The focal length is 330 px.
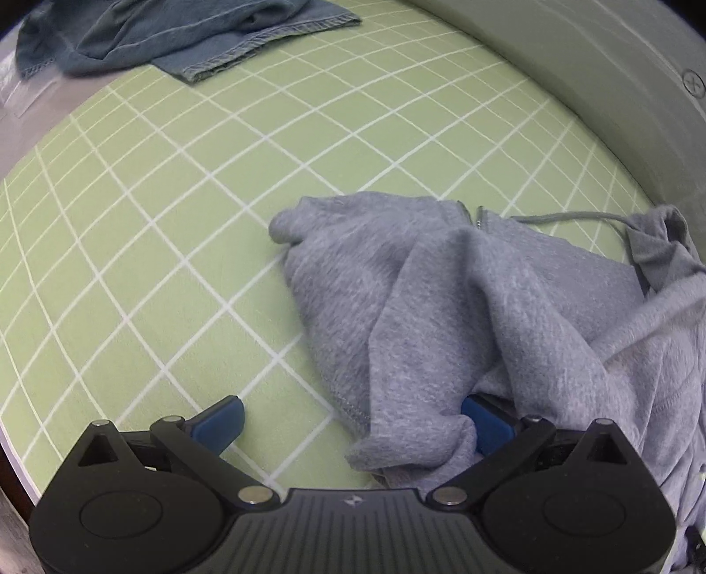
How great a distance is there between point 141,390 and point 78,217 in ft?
0.452

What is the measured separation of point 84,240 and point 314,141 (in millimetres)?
173

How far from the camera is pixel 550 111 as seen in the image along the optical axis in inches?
10.73

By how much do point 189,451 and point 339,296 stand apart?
0.092 m

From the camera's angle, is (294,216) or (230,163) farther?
(230,163)

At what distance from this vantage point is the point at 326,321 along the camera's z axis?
147 millimetres

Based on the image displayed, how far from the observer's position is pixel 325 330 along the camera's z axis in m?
0.146

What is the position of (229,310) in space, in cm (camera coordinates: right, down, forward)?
(-6.4, -0.6, 16.8)

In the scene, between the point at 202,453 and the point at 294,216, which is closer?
the point at 202,453

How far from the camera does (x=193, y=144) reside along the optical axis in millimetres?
191

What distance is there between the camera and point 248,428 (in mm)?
154

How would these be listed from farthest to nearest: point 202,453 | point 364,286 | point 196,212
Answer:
point 196,212 > point 364,286 > point 202,453

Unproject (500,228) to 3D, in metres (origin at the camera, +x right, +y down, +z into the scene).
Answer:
(0.100, -0.062, 0.200)

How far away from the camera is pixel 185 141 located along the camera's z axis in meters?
0.191

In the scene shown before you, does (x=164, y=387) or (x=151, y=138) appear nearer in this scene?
(x=164, y=387)

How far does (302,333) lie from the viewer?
6.69 inches

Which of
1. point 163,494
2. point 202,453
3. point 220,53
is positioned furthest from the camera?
point 220,53

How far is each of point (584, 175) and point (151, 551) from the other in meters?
0.390

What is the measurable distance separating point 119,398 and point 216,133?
0.186m

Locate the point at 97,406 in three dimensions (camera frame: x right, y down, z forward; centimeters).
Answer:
(-14.2, 4.8, 14.2)

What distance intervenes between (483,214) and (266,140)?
0.157 meters

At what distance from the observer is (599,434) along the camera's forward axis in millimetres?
73

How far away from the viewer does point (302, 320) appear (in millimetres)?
171
